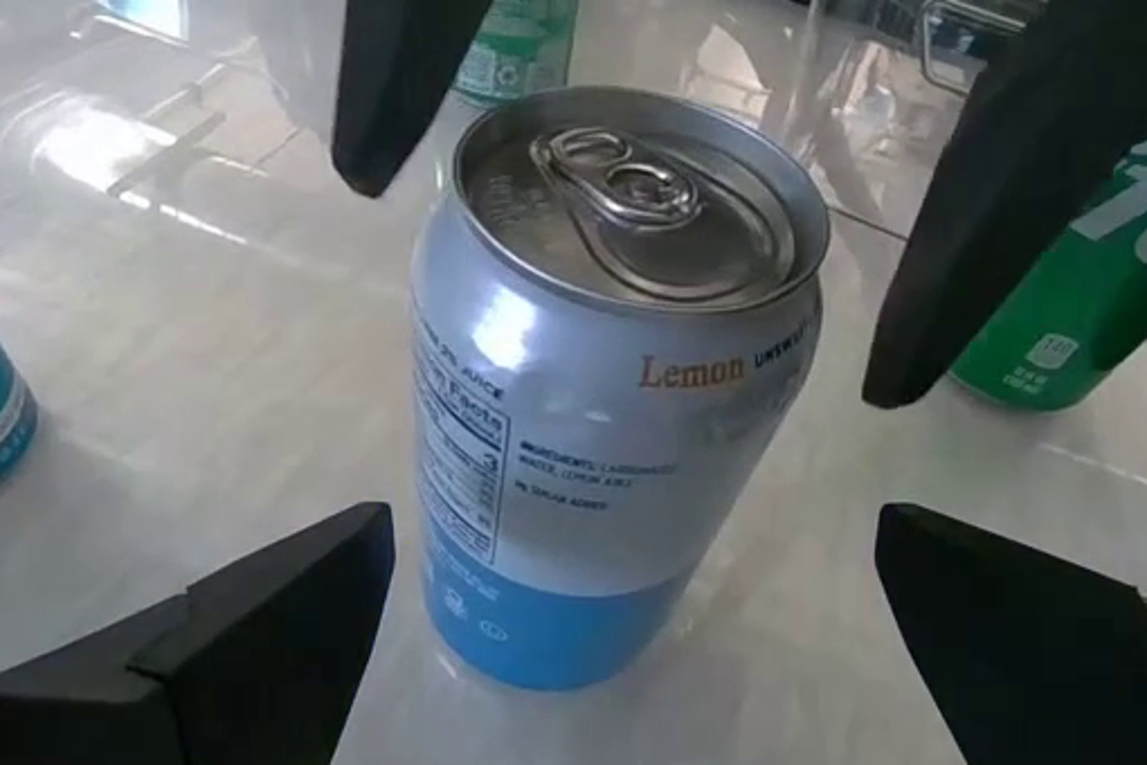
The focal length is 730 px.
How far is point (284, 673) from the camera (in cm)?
7.6
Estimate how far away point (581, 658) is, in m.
0.158
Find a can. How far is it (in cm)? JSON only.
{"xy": [608, 385], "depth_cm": 9.3}
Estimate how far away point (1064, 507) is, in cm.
24.0
